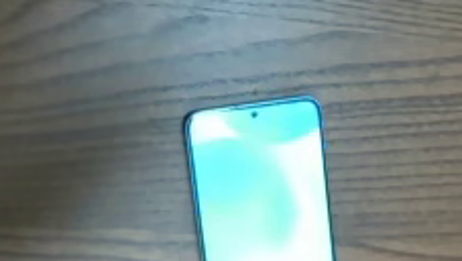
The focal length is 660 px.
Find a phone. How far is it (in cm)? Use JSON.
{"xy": [255, 143], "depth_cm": 36.1}
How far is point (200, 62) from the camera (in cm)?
35.8
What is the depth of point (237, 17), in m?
0.359
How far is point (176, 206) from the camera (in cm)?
36.5
